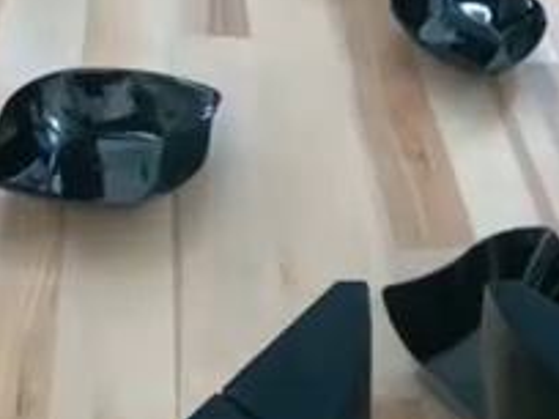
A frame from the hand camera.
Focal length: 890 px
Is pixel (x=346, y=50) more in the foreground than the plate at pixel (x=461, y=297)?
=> no
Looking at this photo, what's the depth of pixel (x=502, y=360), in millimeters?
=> Close to 94 millimeters.
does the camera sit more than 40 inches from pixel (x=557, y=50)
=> no
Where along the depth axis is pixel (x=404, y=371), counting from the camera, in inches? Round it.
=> 13 inches, roughly.
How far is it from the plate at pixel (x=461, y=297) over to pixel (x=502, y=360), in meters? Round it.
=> They're about 0.26 meters apart.
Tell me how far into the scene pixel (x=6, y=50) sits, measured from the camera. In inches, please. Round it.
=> Its depth is about 18 inches.
